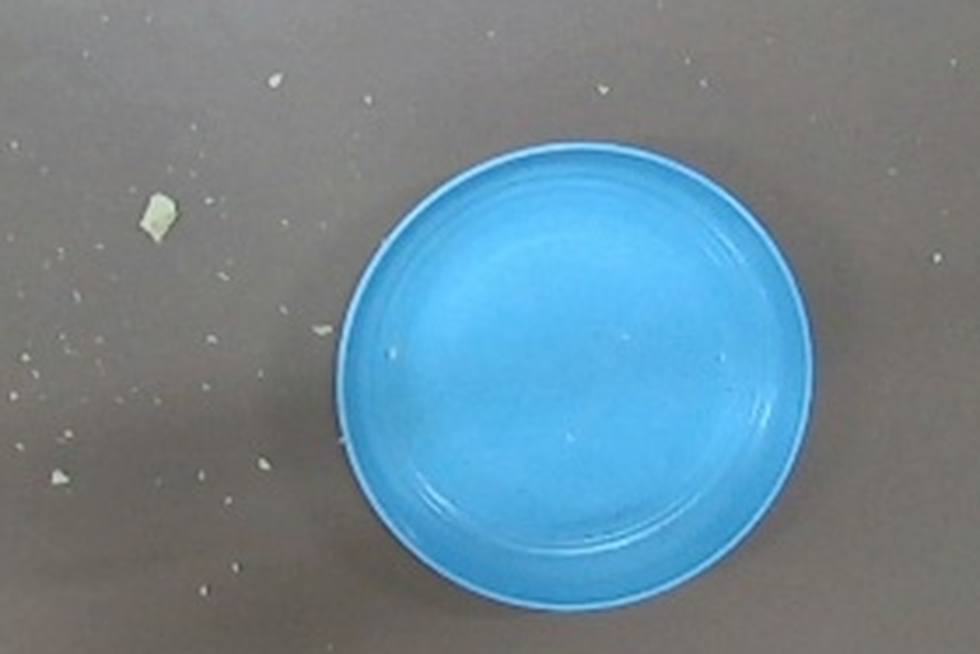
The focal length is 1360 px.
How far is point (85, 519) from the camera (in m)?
0.59
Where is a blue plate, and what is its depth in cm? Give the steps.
Location: (575, 354)
Edge pixels: (341, 375), (810, 375)
Span in pixels = 810 - 341 = 469 px
Physical span: about 19.8 cm
Distance from the camera = focal length * physical span / span in pixels = 1360 * 19.8 / 469 = 57.4 cm
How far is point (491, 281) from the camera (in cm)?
57.5
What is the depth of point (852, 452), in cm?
59.4
